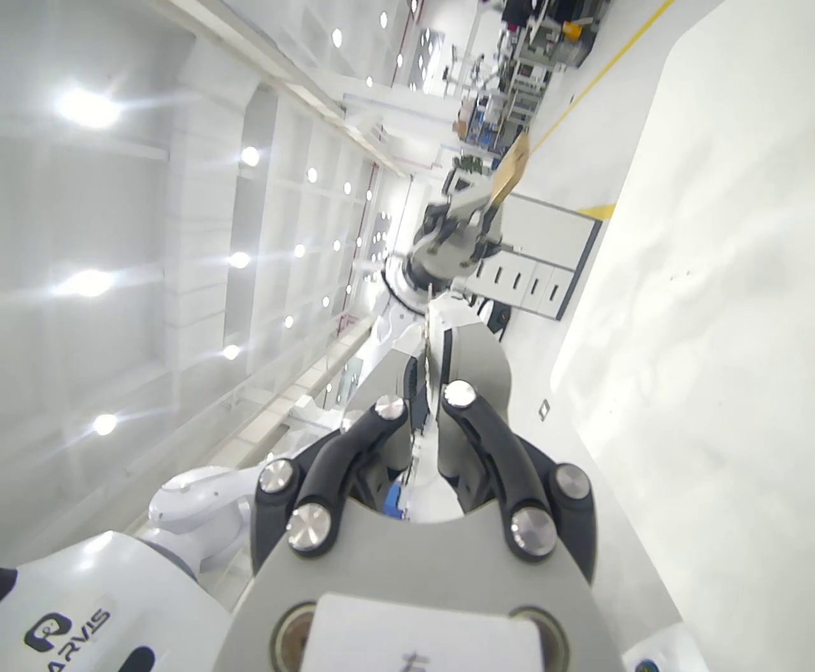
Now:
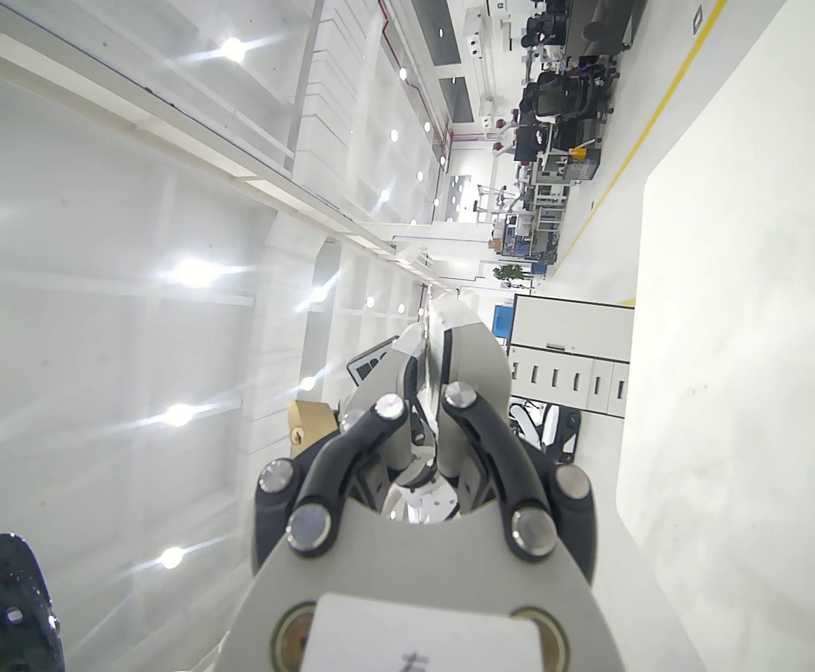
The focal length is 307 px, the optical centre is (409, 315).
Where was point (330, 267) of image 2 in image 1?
[264, 124]
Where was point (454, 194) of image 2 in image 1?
[422, 54]
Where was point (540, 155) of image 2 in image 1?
[530, 22]
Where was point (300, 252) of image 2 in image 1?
[225, 97]
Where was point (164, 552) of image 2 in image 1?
[96, 419]
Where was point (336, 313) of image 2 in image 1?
[271, 183]
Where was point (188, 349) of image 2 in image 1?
[91, 206]
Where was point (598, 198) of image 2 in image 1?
[579, 92]
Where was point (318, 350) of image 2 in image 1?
[250, 224]
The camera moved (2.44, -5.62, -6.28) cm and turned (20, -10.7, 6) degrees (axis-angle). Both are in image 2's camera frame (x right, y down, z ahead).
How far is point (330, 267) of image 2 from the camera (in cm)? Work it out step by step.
In image 1: (264, 124)
Lens distortion: small
Corrected for the turn = (264, 124) rotated by (-20, 10.7, -6) degrees = (332, 267)
Disparity in x = 332 - 330 = 2 px, too small to triangulate
Depth: about 458.7 cm
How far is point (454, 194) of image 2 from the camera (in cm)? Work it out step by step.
In image 1: (422, 54)
Lens distortion: small
Corrected for the turn = (422, 54) rotated by (-20, 10.7, -6) degrees = (455, 196)
Disparity in y = 196 - 194 = 2 px, too small to triangulate
Depth: about 639.4 cm
